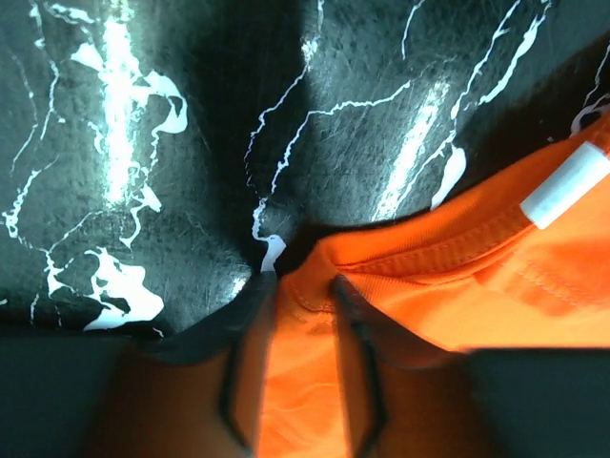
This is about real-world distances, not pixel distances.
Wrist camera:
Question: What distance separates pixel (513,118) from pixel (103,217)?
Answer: 6 in

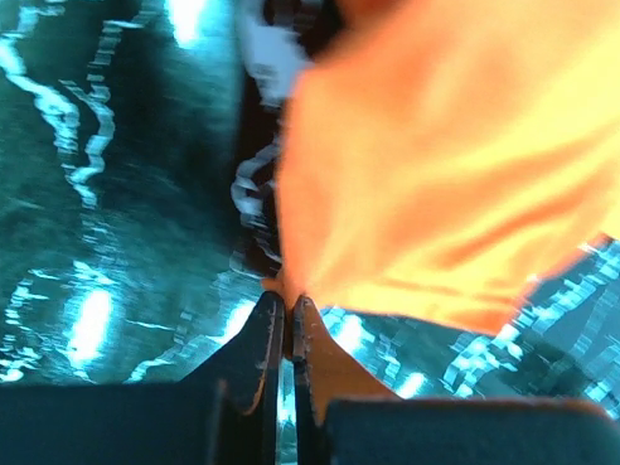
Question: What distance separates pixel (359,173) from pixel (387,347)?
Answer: 4 in

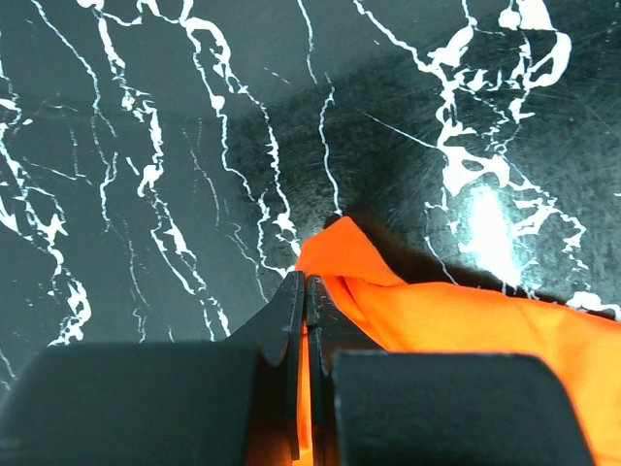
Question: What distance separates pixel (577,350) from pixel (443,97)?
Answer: 5 in

